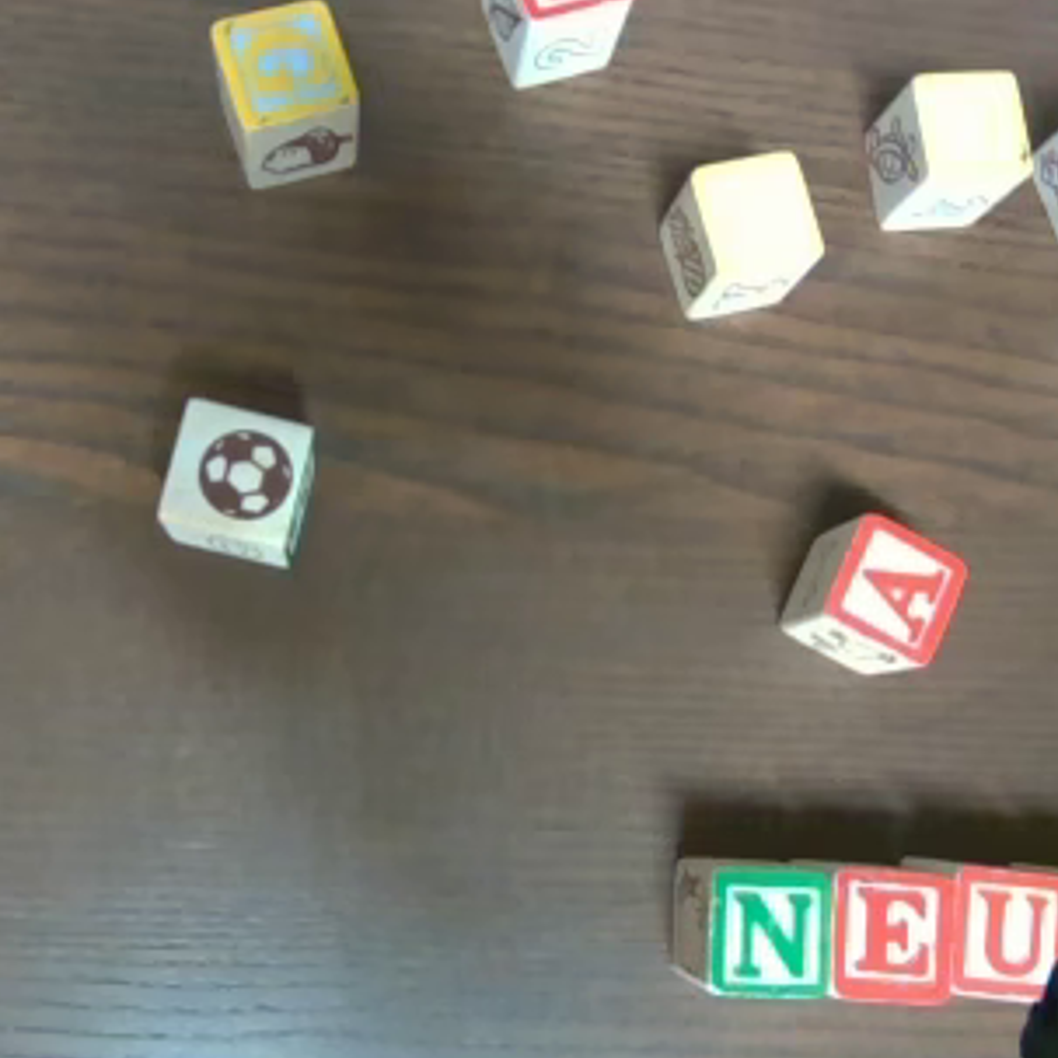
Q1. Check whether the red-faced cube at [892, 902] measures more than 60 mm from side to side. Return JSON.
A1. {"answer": false}

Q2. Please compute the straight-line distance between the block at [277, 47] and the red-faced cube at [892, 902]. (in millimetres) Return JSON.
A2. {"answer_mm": 256}

